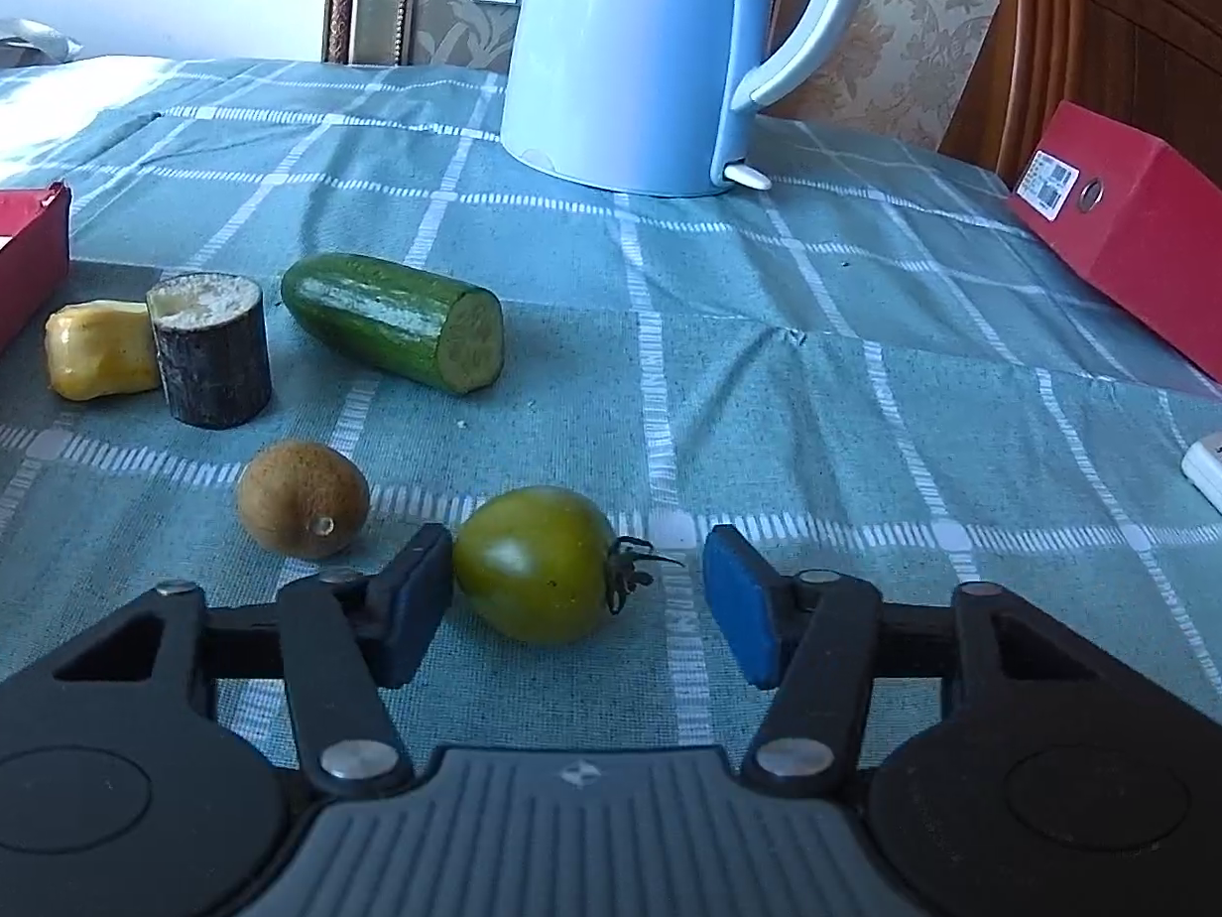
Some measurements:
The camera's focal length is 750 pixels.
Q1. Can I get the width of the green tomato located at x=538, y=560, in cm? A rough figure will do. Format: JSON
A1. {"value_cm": 3}

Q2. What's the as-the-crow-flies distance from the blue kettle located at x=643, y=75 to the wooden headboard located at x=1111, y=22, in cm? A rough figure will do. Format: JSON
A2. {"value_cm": 62}

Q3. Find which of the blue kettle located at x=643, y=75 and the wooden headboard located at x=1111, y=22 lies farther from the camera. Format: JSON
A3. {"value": "wooden headboard"}

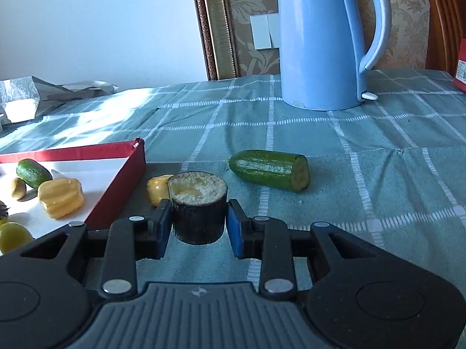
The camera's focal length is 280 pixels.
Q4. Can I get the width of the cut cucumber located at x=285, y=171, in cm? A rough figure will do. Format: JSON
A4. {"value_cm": 3}

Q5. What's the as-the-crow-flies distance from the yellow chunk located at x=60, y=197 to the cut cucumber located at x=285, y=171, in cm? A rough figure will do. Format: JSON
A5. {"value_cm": 22}

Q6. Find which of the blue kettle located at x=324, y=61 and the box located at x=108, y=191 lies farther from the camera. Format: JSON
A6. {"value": "blue kettle"}

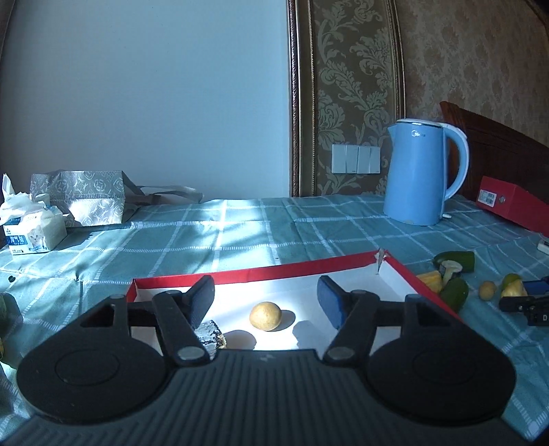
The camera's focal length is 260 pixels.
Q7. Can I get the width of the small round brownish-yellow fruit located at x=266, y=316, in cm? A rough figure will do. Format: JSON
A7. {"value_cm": 3}

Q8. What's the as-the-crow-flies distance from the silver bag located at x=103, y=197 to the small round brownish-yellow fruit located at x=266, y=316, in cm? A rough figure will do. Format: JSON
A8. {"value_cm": 47}

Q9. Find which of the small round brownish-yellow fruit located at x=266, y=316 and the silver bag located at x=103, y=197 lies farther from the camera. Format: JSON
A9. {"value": "silver bag"}

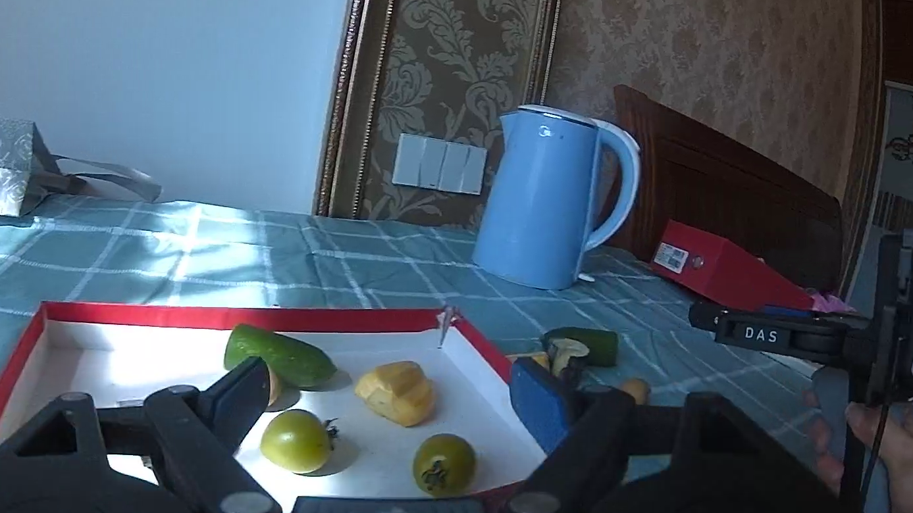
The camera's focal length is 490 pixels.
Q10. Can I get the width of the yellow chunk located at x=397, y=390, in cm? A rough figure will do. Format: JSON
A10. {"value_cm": 4}

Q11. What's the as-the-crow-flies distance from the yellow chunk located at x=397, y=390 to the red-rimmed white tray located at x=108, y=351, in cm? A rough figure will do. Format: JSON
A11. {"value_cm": 20}

